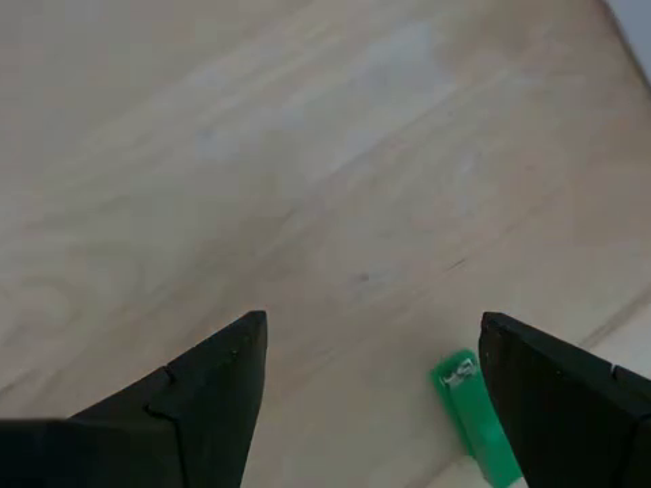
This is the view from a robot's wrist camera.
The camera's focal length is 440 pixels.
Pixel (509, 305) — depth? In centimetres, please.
around 14.4cm

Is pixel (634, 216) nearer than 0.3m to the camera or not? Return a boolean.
true

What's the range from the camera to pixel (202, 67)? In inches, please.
around 5.0in

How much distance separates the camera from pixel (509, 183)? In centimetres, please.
around 14.4cm

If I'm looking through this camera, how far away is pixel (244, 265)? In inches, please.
around 5.1in

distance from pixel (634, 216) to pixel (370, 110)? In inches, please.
around 4.0in

